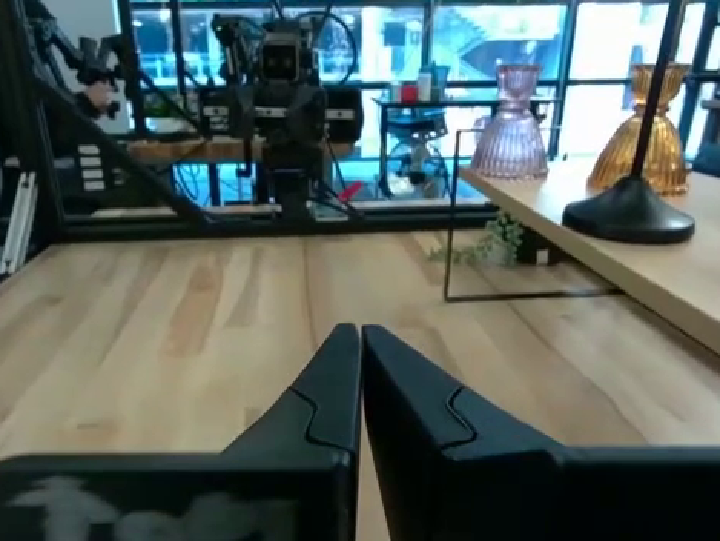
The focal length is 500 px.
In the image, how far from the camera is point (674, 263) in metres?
0.250

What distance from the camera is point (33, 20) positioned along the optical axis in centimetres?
63.6

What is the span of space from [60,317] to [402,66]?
12.664 ft

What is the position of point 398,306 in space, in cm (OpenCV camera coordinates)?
(3.9, 3.8, 53.5)

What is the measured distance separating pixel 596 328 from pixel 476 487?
1.630 feet

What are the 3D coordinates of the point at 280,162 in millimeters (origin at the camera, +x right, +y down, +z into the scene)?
(-117, -157, 719)

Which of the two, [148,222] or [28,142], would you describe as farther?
[148,222]

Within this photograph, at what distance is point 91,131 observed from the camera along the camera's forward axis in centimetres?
66.6

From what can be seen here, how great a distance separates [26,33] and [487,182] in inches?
24.35

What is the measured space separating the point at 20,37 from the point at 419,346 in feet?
2.085

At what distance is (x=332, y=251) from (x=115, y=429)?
399 millimetres

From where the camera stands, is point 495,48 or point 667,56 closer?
point 667,56

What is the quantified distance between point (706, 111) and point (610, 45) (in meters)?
0.871

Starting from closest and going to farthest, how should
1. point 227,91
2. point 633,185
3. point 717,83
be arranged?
point 633,185, point 227,91, point 717,83

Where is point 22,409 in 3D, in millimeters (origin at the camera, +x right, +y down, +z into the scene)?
(-257, 106, 359)

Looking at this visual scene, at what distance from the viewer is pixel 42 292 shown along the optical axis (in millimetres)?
554

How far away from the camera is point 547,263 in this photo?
65.4 cm

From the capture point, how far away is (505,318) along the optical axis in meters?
0.513

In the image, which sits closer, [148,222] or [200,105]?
[200,105]

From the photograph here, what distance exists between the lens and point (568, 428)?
36.1 centimetres

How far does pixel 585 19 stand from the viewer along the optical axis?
4.002 metres

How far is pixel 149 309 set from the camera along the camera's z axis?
1.709 feet

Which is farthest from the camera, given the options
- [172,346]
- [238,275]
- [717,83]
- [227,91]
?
[717,83]
